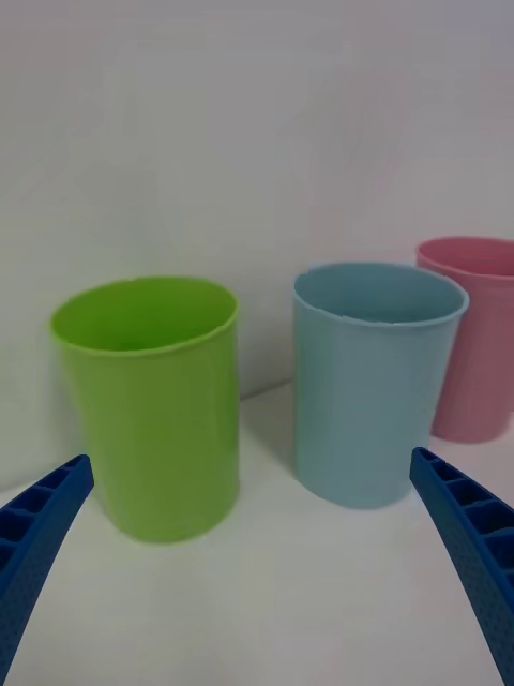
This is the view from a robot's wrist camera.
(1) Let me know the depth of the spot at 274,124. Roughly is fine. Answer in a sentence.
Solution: The spot at 274,124 is at a depth of 468 millimeters.
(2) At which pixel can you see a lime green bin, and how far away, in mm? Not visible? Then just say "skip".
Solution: 151,402, 329 millimeters
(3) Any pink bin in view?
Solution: Yes.
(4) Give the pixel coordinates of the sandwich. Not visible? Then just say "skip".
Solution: skip
